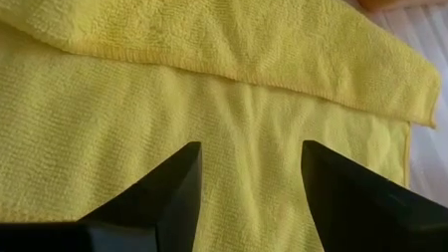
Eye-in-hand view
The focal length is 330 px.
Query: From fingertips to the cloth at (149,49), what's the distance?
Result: 8.1 cm
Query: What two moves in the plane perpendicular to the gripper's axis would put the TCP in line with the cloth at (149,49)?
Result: left: 4.7 cm, then up: 2.3 cm
